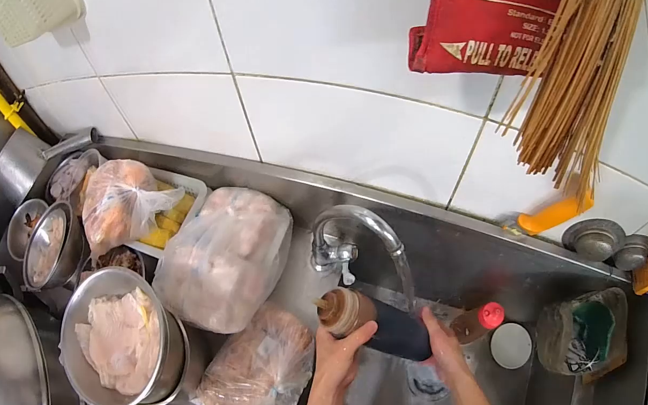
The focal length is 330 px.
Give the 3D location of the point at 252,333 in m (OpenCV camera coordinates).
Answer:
(-0.114, 0.201, 0.480)

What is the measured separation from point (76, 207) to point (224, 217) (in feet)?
1.39

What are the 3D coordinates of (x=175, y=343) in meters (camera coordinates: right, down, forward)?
(-0.213, 0.190, 0.402)

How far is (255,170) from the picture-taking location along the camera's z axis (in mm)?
554

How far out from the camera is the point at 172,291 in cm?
43.9

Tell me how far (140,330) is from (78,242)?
32.4cm

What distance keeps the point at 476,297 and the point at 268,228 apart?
47.1cm

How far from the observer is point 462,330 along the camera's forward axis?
608mm

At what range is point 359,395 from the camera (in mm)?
624

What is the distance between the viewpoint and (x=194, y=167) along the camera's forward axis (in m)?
0.59

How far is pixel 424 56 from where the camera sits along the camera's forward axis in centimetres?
20.8

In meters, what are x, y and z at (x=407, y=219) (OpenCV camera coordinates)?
(0.126, 0.025, 0.492)

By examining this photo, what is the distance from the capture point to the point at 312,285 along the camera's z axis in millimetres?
563

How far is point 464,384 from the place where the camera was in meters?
0.40

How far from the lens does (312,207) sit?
583 mm

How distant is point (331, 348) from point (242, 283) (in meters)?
0.16
